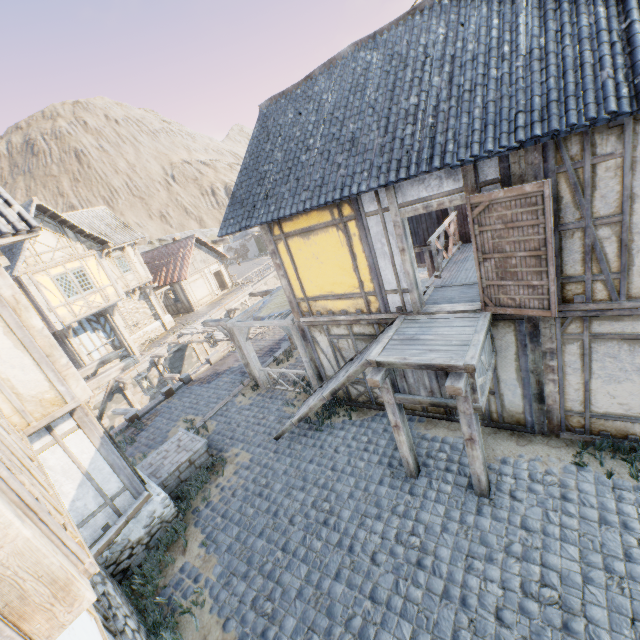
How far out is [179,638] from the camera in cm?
561

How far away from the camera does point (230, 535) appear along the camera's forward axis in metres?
7.12

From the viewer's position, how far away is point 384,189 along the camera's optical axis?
245 inches

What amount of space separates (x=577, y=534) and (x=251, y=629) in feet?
18.3

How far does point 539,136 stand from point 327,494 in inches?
299

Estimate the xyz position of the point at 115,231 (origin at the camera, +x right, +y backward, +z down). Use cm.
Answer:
(-1473, -2305, -637)

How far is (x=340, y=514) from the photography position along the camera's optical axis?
6734mm

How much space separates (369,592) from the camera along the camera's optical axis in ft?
17.5

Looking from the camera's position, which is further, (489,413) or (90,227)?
(90,227)

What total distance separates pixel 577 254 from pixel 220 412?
11.3 meters

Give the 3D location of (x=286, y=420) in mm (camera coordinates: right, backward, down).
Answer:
(-1067, -10195, 3202)

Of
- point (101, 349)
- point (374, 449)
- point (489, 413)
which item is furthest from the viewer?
point (101, 349)

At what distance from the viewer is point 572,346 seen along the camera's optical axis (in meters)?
5.80

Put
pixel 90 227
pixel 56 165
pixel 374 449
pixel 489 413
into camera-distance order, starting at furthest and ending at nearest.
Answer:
pixel 56 165, pixel 90 227, pixel 374 449, pixel 489 413

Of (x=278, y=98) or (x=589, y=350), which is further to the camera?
(x=278, y=98)

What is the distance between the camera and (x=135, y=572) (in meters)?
6.93

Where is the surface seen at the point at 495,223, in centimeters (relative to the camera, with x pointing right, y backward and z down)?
(290, -529, -160)

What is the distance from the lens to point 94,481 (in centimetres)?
667

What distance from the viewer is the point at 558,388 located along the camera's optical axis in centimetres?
629

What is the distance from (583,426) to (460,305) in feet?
11.1

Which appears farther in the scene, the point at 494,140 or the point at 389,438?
the point at 389,438

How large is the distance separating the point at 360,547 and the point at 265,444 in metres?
4.25

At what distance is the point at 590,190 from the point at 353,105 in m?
4.86
